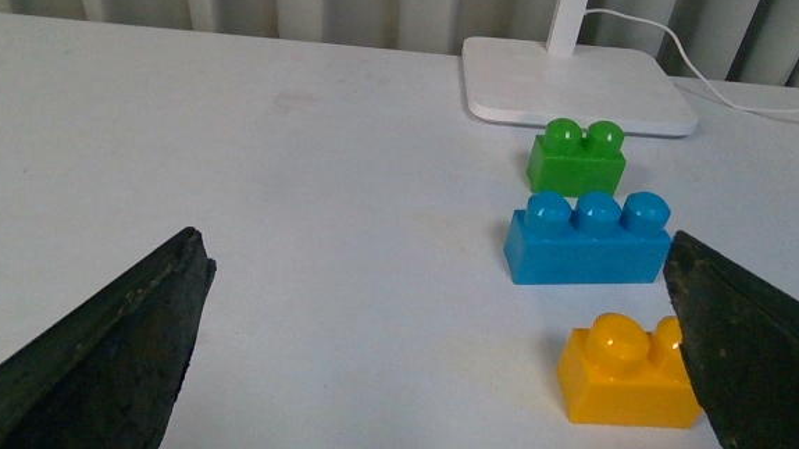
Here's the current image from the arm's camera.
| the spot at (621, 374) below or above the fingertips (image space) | below |
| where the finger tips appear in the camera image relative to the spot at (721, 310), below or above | above |
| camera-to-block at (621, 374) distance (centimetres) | 25.4 |
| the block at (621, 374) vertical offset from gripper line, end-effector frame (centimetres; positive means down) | 15.2 |
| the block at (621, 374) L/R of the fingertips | right |
